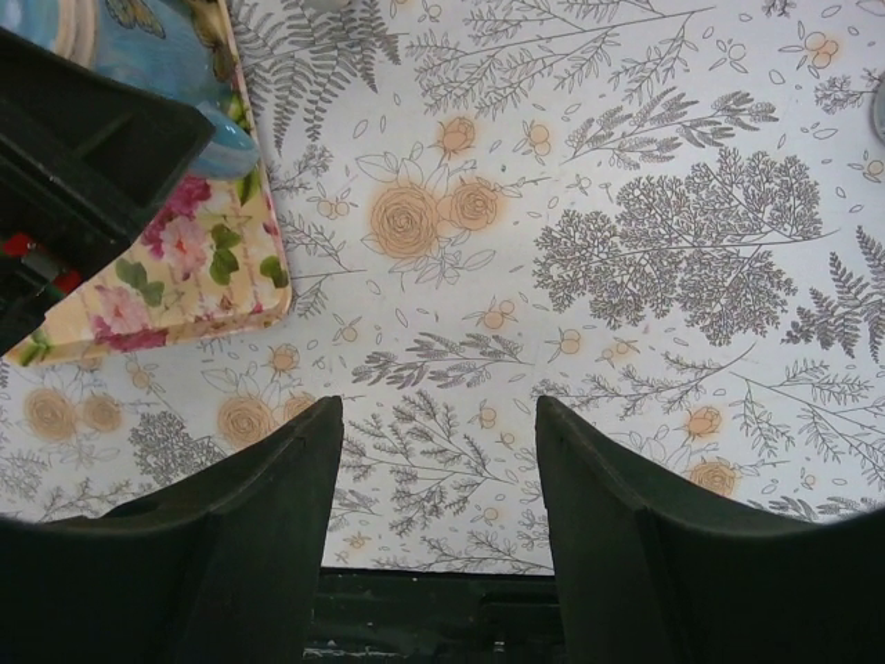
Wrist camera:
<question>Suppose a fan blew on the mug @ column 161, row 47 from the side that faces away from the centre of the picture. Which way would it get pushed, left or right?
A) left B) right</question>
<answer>B) right</answer>
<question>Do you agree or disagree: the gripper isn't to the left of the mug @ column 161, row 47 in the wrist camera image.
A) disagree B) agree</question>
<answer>B) agree</answer>
